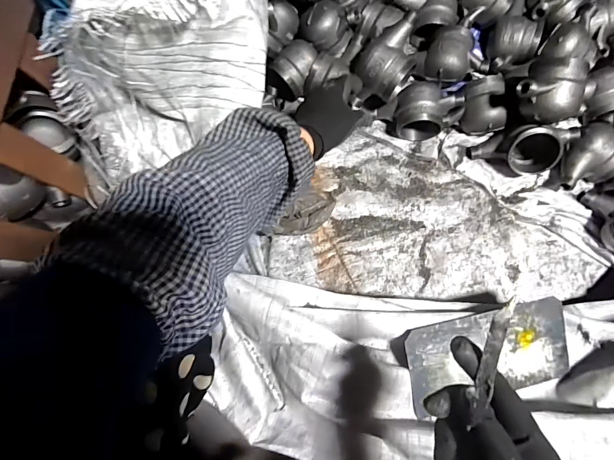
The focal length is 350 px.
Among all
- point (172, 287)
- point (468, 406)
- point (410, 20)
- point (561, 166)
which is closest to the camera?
point (172, 287)

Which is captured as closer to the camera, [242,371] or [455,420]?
[455,420]

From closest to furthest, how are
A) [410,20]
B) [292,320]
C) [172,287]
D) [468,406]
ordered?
[172,287] < [468,406] < [292,320] < [410,20]

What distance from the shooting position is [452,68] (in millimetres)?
625

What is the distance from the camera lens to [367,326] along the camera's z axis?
1.556 ft

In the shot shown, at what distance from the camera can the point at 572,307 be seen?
57.0cm

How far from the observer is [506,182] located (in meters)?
0.641

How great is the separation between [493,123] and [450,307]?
0.332 metres

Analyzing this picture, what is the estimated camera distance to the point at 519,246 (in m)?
0.629

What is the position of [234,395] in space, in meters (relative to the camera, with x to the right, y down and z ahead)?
(-0.102, 0.232, 0.491)

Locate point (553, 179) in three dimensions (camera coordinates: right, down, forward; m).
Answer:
(0.439, -0.089, 0.622)

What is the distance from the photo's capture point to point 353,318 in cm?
47.2

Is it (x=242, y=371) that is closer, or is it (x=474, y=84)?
(x=242, y=371)

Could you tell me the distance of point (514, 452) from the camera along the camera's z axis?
0.235m

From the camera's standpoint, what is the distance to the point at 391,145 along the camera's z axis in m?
0.660

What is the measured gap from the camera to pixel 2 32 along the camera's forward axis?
328 millimetres

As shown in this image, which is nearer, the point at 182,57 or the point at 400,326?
the point at 182,57

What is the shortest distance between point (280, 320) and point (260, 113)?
0.259m

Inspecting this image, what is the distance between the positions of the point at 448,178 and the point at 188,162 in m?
0.513

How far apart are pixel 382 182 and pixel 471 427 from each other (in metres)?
0.466

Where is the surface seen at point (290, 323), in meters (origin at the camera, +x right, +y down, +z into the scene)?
(-0.021, 0.121, 0.455)

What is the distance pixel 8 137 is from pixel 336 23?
51.0 cm

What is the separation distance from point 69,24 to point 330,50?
1.516 feet
